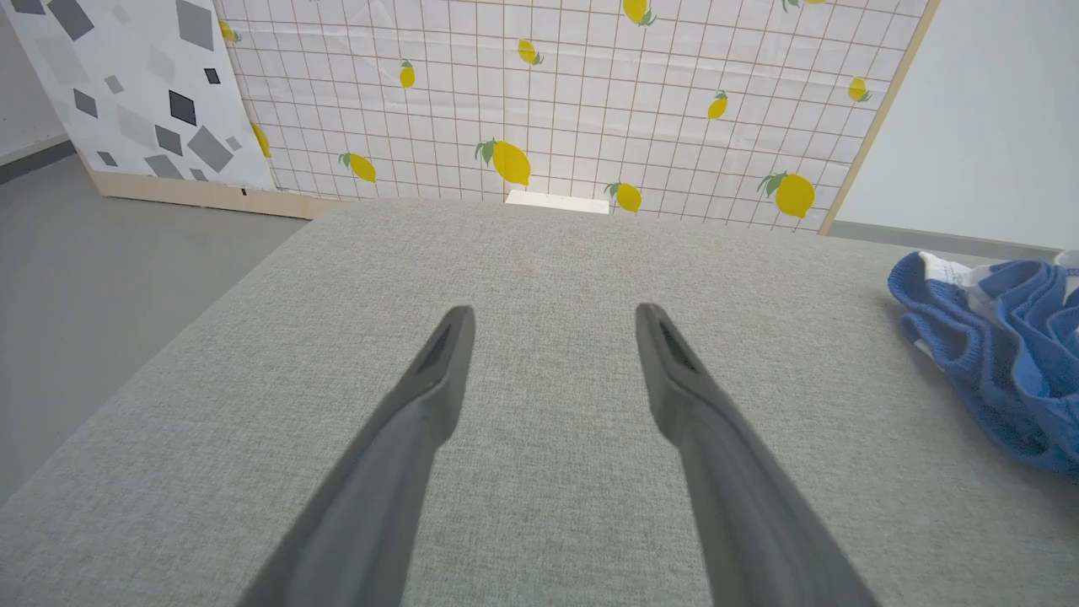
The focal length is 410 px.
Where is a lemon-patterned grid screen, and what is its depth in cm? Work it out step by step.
Location: (549, 101)
Edges: (248, 116), (883, 116)
Size in the image = 883 − 248 = 635 px
Real size ≈ 129.1 cm
Distance from the camera = focal length × real size / size in the image = 410 × 129.1 / 635 = 83.4 cm
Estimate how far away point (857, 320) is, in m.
0.275
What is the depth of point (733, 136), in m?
0.796
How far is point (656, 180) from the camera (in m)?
0.875
